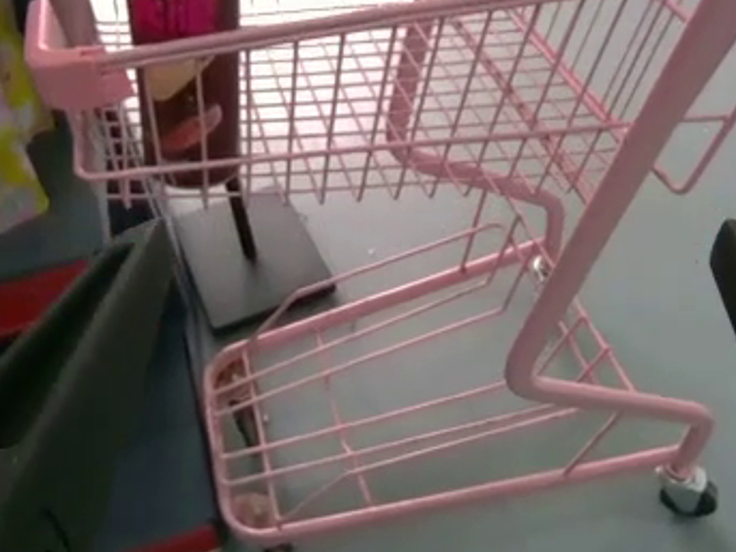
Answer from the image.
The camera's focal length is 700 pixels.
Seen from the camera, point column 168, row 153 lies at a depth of 17 in.
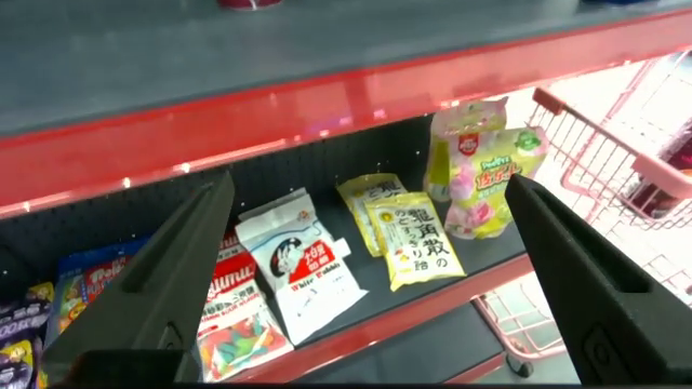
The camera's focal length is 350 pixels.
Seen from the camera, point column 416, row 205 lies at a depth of 27 in.
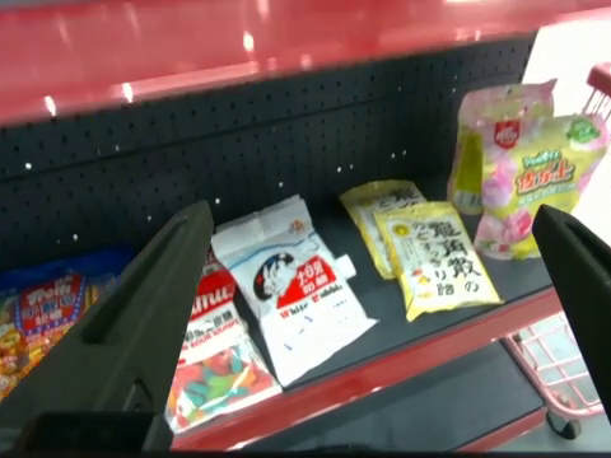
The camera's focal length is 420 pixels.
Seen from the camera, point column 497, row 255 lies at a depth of 23 in.
